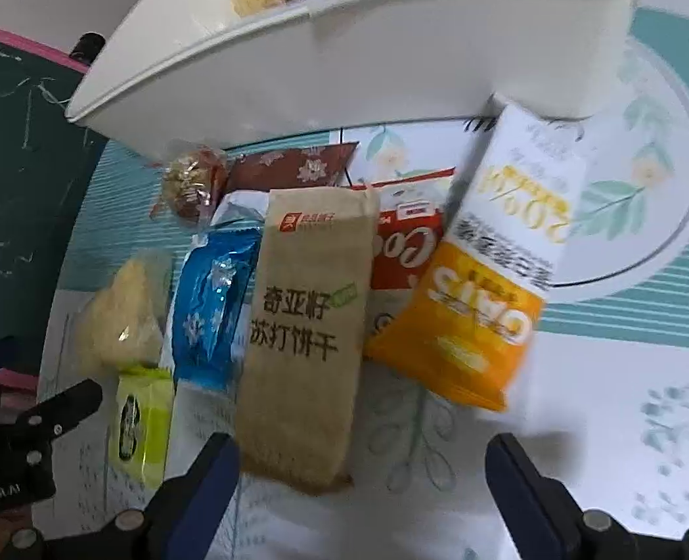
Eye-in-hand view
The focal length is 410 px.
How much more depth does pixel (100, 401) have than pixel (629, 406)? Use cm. Relative to pixel (629, 406), pixel (100, 401) is further back by 6.2 centimeters.
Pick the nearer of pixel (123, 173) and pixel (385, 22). Between pixel (123, 173) and pixel (385, 22), the one more in the foreground is pixel (385, 22).
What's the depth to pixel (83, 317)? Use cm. The photo places pixel (83, 317) at a depth of 20.9 centimeters.
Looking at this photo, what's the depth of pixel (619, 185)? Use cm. The camera sees pixel (619, 185) at a depth of 14.3 centimeters.
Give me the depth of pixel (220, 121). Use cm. The depth at pixel (220, 121) is 20.9 centimeters.
